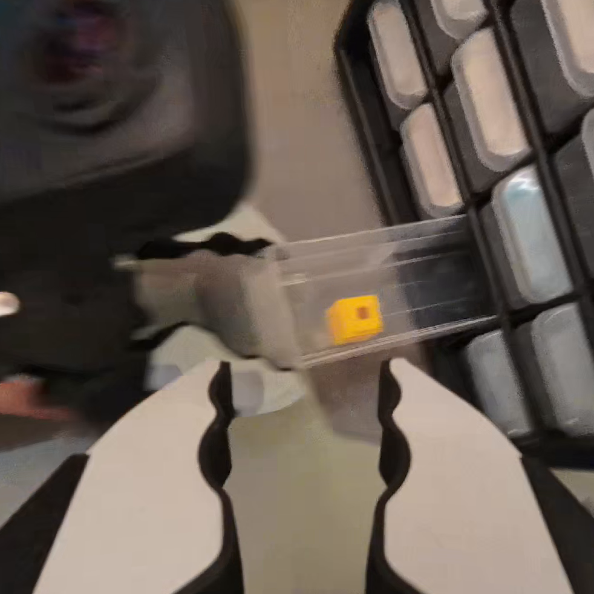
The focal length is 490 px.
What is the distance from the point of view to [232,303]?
27.1 cm

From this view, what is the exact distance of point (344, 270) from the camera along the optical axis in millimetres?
260

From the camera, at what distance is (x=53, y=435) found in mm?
229

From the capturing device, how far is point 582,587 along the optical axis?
0.06m

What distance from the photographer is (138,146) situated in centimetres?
7.7

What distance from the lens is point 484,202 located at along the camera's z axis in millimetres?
248

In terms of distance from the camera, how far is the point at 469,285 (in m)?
0.27

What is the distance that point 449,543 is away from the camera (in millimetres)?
68

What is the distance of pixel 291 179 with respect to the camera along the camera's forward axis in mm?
307
